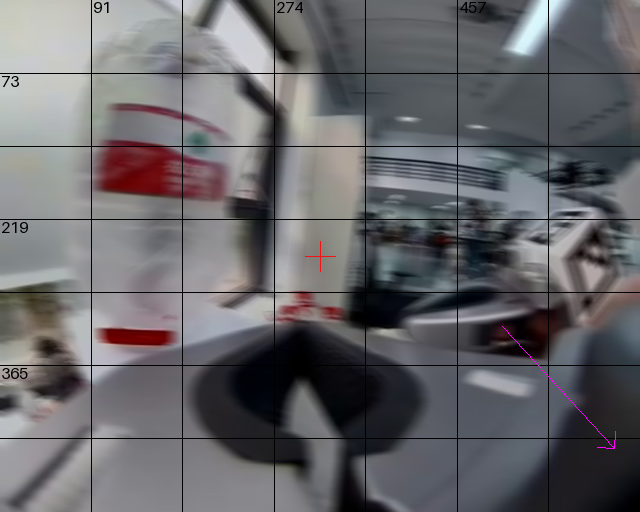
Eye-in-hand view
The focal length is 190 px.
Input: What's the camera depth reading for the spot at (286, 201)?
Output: 138.8 cm
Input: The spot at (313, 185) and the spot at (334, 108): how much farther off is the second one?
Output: 50.7 cm
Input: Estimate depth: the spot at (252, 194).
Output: 139.3 cm
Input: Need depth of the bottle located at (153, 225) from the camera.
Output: 16.3 cm
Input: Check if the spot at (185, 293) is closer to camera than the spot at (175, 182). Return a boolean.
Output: False
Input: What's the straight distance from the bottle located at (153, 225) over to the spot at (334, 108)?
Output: 239.7 cm
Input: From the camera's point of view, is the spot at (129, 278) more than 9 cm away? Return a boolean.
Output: True
